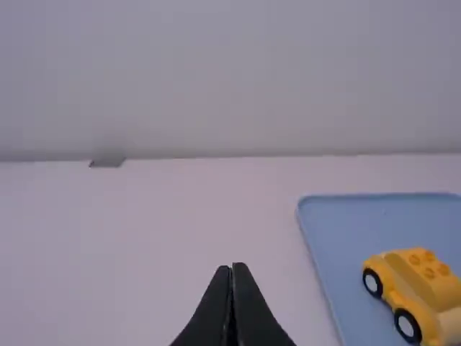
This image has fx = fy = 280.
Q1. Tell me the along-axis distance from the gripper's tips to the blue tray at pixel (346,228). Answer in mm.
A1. That'd be 252 millimeters.

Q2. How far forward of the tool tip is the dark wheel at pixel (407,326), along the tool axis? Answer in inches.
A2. 4.1 inches.

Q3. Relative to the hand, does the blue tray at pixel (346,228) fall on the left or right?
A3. right

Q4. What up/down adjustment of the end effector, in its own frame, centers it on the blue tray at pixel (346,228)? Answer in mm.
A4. Move the gripper 164 millimeters down.

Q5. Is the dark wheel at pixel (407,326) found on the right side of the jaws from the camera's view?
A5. Yes

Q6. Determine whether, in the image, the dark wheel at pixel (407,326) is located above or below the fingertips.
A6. The dark wheel at pixel (407,326) appears below the fingertips in the image.

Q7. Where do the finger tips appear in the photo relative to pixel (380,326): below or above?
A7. In the photo, the finger tips are above pixel (380,326).

